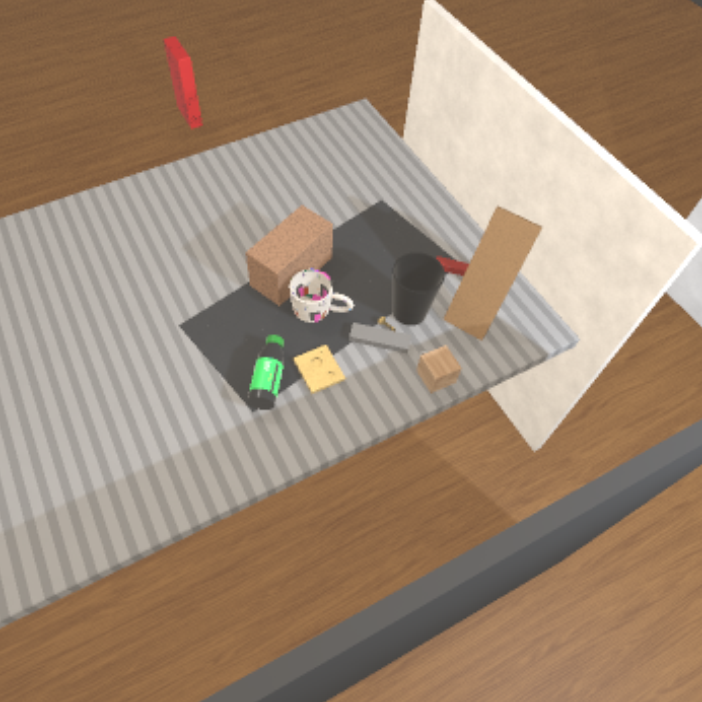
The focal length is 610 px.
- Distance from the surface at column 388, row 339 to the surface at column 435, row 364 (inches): 4.0 inches
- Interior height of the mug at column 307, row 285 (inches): 2.4 inches
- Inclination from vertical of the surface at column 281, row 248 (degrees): 90 deg
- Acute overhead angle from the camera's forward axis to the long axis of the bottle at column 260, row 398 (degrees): 2 deg
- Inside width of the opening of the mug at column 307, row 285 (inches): 2.6 inches
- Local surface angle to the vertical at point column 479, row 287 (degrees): 27 deg
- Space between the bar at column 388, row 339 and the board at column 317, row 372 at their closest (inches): 1.6 inches
